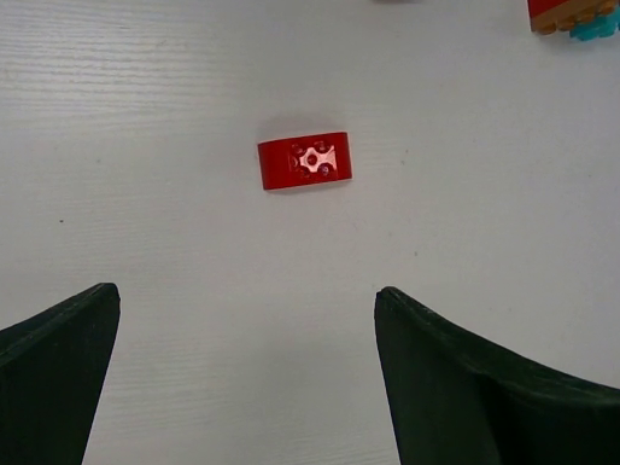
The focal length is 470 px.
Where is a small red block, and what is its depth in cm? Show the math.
Position in the image: (304, 161)
Opposite edges: (260, 166), (349, 155)
Apparent size = √((349 - 260)² + (166 - 155)²) = 90 px
Real size ≈ 5.9 cm
Distance = focal length · real size / apparent size = 470 · 5.9 / 90 = 30.8 cm
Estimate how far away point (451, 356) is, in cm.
8.9
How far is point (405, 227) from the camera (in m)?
0.342
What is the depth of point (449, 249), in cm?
34.9
